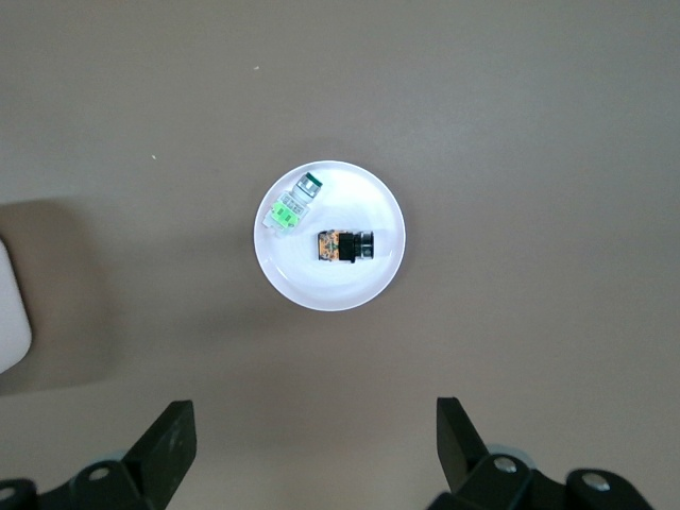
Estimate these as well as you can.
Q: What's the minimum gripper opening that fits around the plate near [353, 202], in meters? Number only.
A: 0.185
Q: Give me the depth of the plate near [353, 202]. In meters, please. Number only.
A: 0.508
